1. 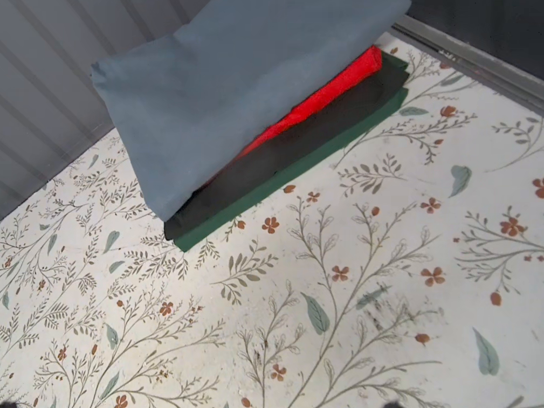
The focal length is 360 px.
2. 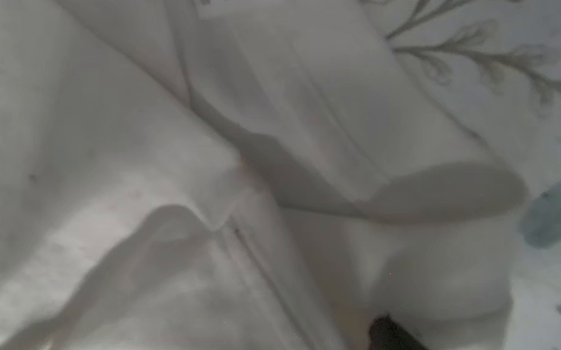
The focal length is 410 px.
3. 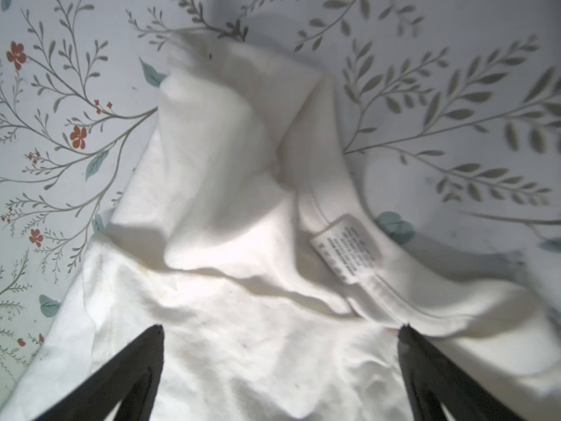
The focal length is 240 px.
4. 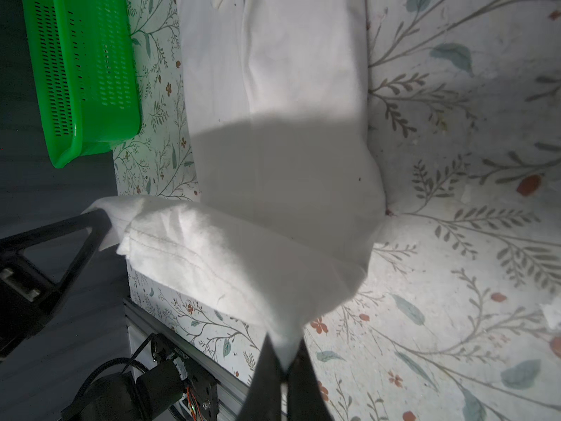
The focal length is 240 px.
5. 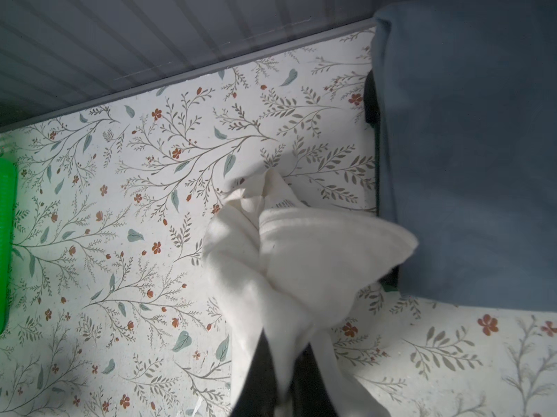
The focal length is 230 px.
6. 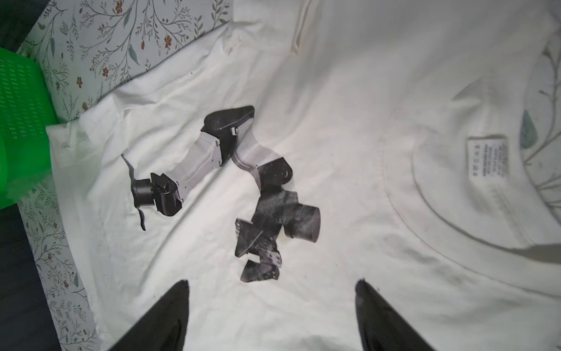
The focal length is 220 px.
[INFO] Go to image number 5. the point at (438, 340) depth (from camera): 22.8 cm
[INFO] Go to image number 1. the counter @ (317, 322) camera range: 28.9 cm
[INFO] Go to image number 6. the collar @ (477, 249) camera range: 18.3 cm
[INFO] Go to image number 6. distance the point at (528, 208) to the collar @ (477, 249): 4.3 cm
